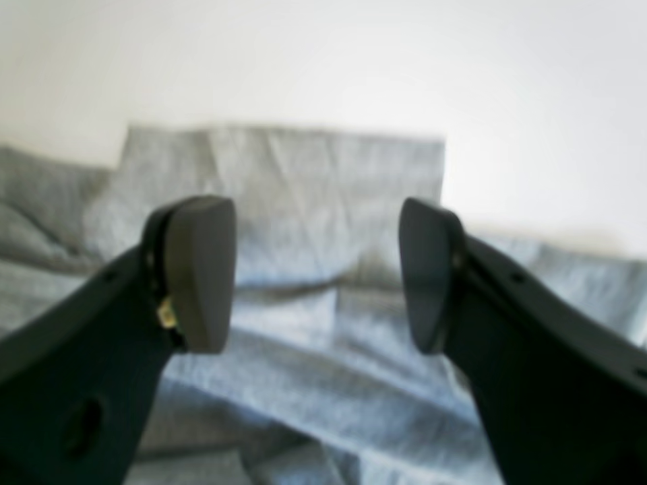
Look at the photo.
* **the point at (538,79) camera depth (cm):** 20.7
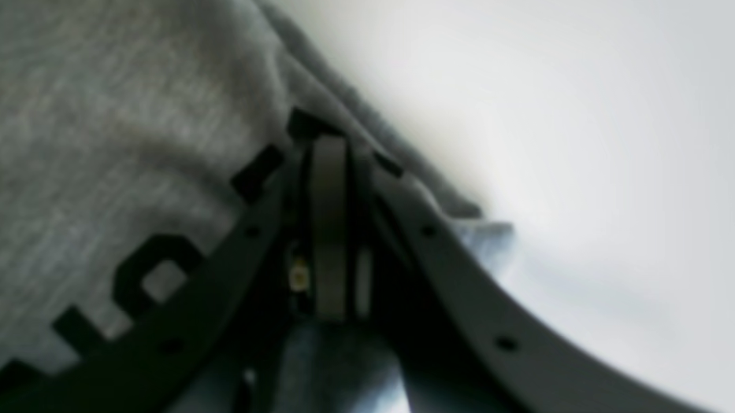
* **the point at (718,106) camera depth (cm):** 11.5
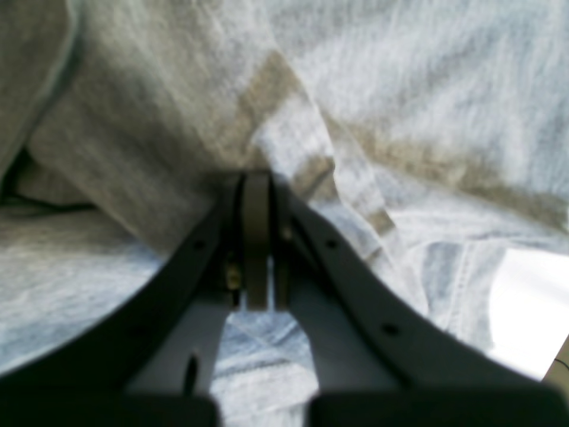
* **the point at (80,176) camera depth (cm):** 9.3
